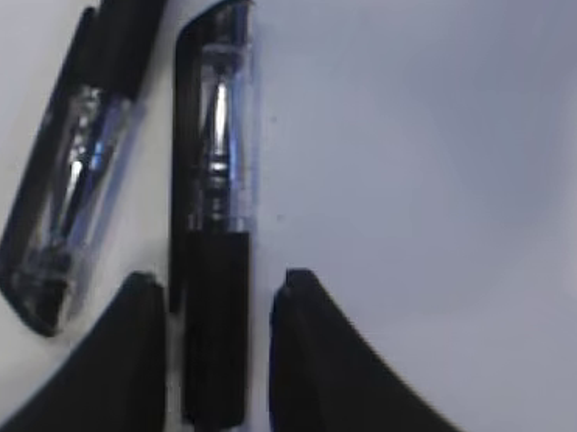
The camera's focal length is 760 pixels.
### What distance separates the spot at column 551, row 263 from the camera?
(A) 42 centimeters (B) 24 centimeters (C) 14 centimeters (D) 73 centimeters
(C) 14 centimeters

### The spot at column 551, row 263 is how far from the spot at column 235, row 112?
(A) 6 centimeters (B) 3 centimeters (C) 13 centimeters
(A) 6 centimeters

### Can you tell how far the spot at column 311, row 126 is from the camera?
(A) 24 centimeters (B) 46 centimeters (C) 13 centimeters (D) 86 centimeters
(C) 13 centimeters

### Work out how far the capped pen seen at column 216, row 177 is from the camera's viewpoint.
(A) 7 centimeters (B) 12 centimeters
(B) 12 centimeters

